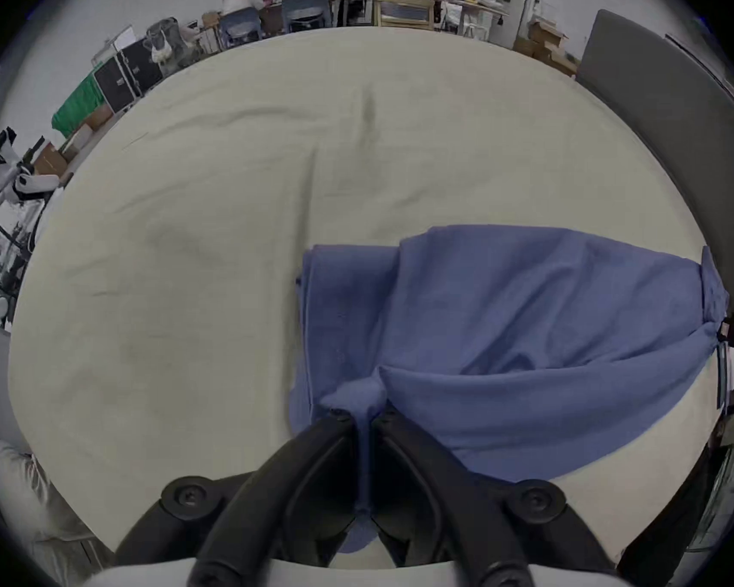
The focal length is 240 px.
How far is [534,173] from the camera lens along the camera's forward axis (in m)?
0.186

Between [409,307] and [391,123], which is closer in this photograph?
[409,307]

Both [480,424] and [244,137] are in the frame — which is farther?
[244,137]

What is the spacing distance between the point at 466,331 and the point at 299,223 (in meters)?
0.134

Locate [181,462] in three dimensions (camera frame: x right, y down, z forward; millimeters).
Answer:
(-119, 109, 101)

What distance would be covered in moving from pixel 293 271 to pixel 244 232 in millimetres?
51

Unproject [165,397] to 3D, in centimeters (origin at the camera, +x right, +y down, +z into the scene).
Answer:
(-13.0, 6.7, 11.3)

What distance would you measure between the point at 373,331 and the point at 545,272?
143mm

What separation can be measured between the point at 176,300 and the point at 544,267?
0.911 feet

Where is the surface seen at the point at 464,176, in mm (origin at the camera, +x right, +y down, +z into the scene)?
(80, -97, 177)

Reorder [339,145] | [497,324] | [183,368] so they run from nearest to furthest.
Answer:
[183,368] < [497,324] < [339,145]

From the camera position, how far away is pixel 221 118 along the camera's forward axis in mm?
234

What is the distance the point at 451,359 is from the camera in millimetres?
147

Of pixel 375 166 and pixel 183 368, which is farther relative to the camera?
pixel 375 166

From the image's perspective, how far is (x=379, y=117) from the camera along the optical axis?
213 mm

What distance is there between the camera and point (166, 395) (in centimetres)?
11.3

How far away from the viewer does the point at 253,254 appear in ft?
0.489

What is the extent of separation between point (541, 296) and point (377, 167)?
165mm

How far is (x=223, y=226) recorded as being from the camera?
15.9 cm

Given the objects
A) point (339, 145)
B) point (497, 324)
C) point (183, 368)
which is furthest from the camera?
point (339, 145)

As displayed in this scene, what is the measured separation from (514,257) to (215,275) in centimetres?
21.6

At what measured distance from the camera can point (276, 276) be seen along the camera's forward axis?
144 millimetres

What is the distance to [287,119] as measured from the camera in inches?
8.48
